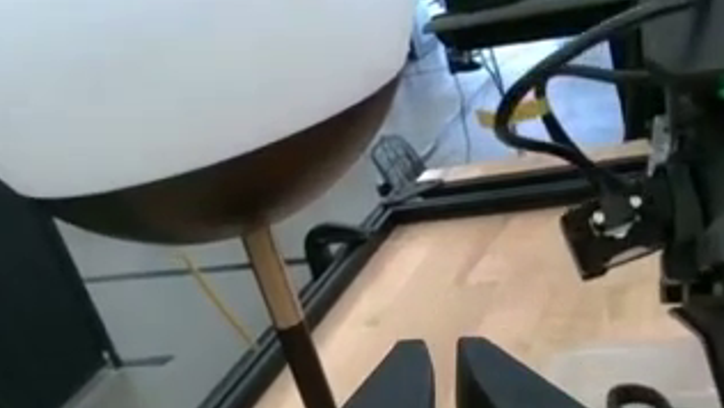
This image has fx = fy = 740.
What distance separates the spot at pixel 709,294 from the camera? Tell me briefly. The spot at pixel 709,294 appears at a camera distance of 31.6 centimeters.
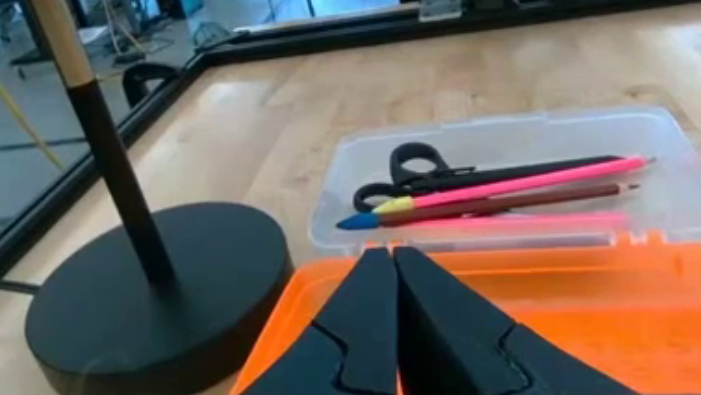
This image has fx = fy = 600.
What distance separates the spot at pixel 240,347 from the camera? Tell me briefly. The spot at pixel 240,347 appears at a camera distance of 30.7 centimeters.
